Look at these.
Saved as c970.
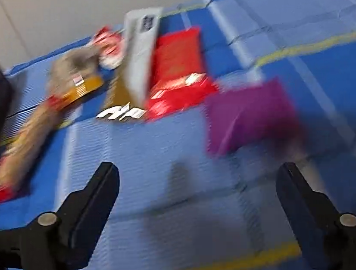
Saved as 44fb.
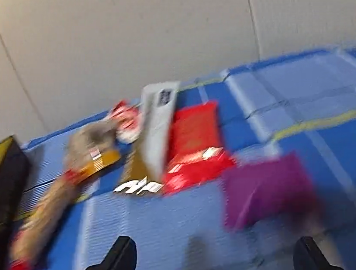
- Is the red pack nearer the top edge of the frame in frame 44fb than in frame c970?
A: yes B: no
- B
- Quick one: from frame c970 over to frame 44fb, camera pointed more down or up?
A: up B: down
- A
